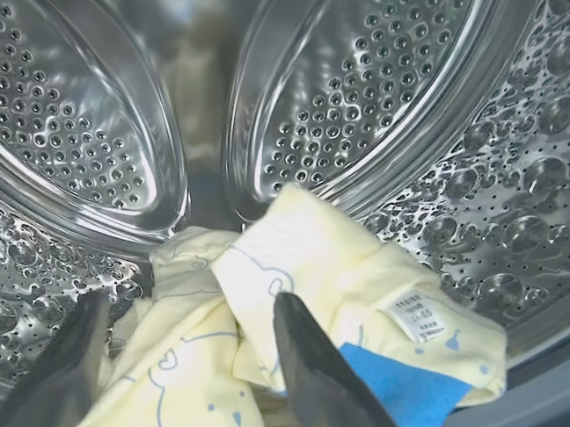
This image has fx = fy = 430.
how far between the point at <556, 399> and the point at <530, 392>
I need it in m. 0.009m
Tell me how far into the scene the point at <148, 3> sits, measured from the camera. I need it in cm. 29.4cm
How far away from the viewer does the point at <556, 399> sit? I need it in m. 0.165m
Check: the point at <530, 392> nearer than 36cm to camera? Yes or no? yes
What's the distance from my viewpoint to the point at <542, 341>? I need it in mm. 181mm
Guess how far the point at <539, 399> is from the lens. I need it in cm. 16.9cm
